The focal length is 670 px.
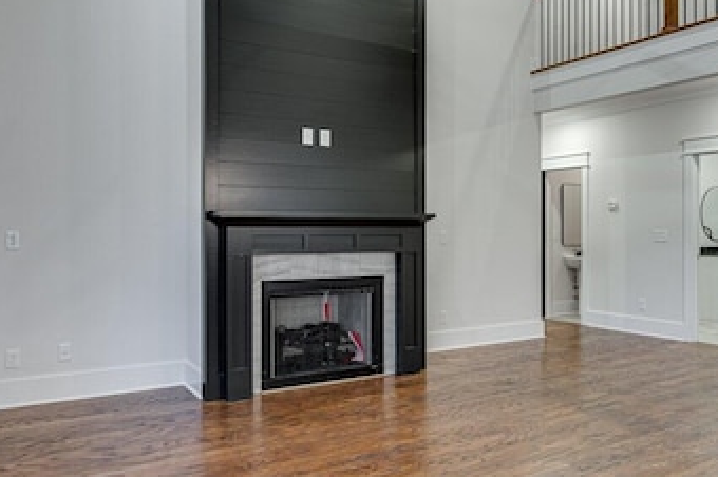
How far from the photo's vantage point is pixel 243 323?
16.5ft

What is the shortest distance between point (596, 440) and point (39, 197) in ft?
13.2

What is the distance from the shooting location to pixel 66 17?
5.06m

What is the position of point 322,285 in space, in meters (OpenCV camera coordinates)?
(-0.27, 0.37, 5.41)

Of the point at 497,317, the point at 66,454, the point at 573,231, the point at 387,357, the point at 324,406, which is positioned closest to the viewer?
the point at 66,454

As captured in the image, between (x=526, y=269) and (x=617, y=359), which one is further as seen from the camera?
(x=526, y=269)

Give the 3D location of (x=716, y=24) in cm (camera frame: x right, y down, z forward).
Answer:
(295, -177, 520)

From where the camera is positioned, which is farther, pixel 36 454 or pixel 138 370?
pixel 138 370

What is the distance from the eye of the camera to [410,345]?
5.71 metres

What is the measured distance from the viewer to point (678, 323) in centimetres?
676

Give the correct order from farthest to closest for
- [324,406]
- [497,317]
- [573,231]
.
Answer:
[573,231], [497,317], [324,406]

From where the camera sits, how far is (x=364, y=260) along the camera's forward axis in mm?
5576

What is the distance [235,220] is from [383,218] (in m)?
1.23

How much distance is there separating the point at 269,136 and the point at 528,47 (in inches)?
139

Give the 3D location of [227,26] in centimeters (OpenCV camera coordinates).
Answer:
(-93, -154, 505)

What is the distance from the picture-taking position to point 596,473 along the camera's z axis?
325 cm

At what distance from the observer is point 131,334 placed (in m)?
5.26

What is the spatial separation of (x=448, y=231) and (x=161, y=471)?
391 cm

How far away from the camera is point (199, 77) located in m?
5.08

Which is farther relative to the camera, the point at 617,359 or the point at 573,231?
the point at 573,231

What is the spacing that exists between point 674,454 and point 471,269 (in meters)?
3.58

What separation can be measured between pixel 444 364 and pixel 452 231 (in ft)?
4.70

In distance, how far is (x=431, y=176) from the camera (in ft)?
22.0
